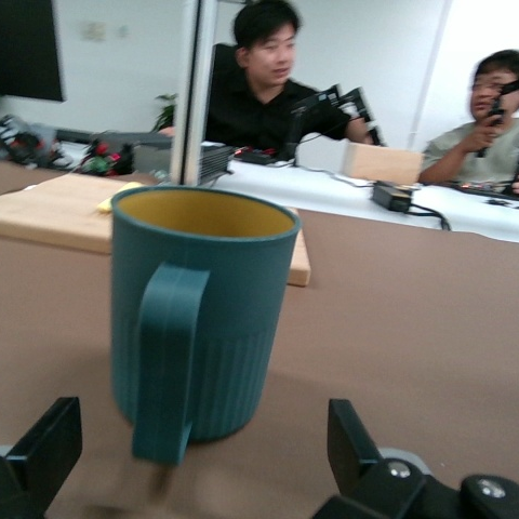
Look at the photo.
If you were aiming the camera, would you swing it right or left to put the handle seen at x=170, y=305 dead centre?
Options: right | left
left
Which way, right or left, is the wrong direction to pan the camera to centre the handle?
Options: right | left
right
